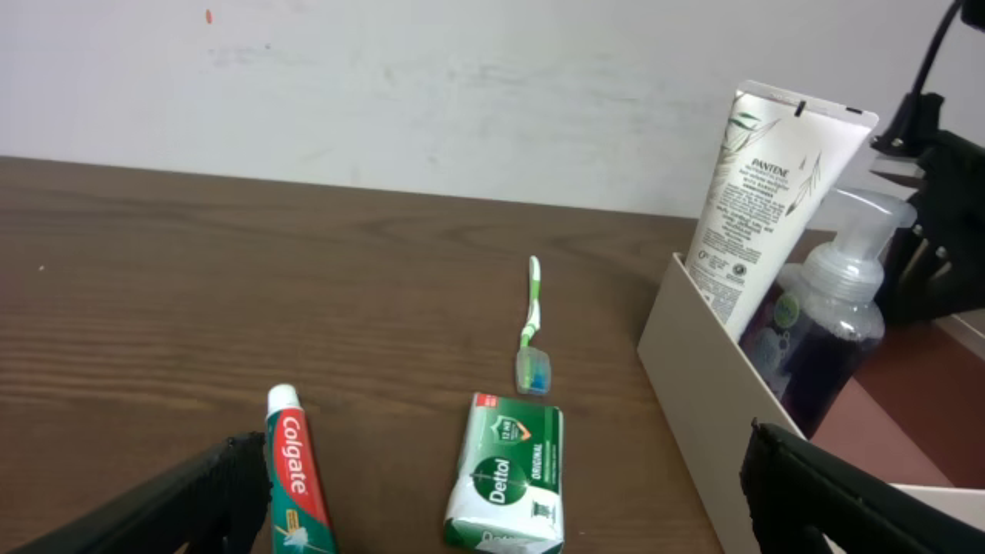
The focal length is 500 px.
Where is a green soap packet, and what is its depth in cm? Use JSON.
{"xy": [504, 517], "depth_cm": 23.7}
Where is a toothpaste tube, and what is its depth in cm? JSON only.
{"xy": [302, 533], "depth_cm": 22.8}
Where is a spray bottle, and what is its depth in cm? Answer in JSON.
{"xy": [816, 330], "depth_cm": 31.0}
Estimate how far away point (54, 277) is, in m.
0.38
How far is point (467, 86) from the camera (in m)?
0.55
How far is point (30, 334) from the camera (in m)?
0.33
